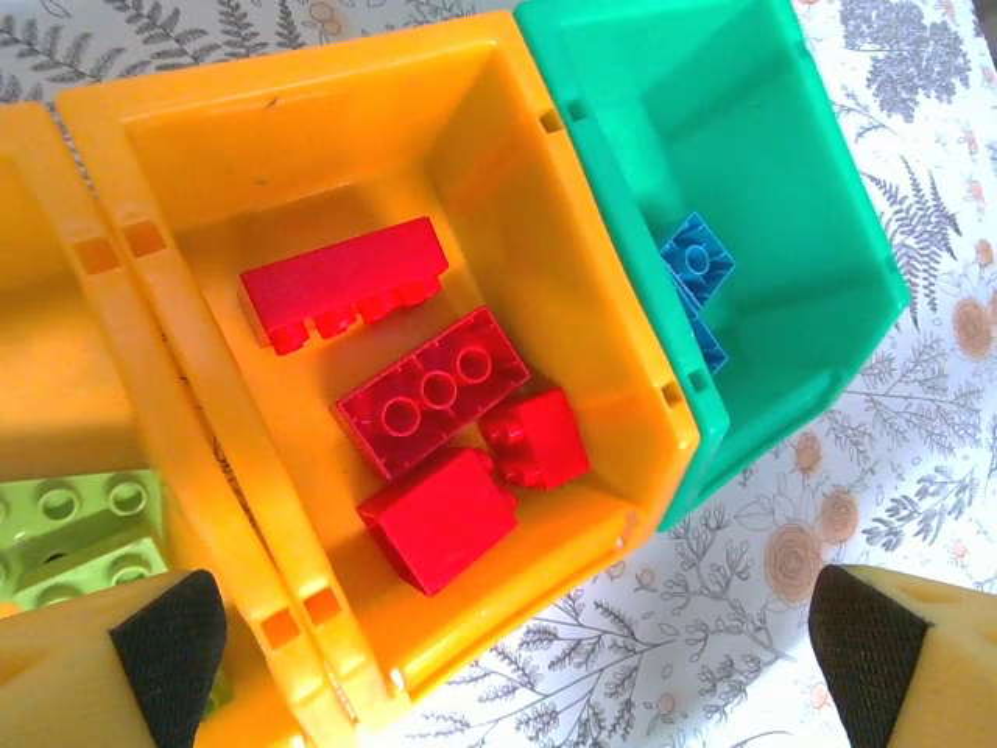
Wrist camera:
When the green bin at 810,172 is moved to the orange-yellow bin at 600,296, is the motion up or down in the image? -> down
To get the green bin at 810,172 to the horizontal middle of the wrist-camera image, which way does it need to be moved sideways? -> left
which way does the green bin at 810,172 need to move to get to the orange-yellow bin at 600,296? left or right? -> left
